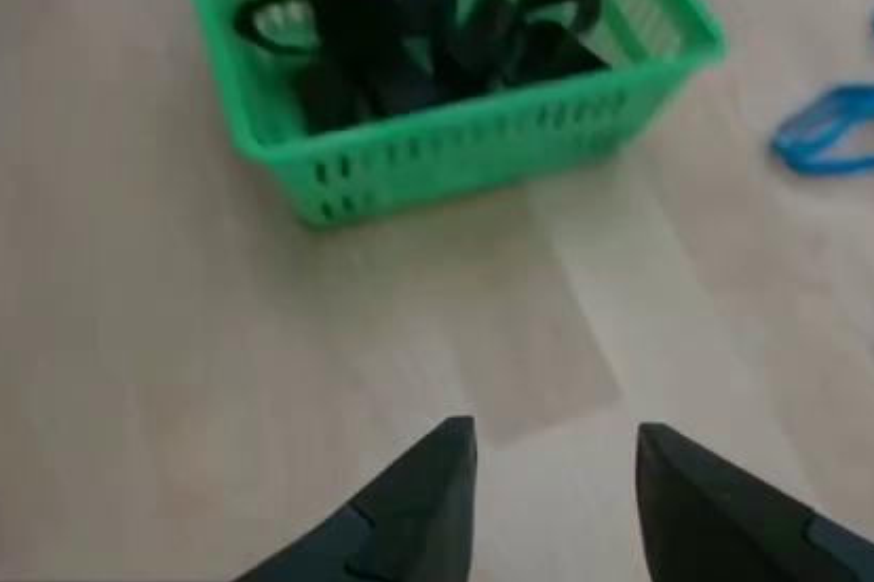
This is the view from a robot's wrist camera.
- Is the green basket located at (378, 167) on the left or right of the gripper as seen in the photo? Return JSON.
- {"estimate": "left"}
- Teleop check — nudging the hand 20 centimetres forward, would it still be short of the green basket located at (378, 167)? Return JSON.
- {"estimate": false}
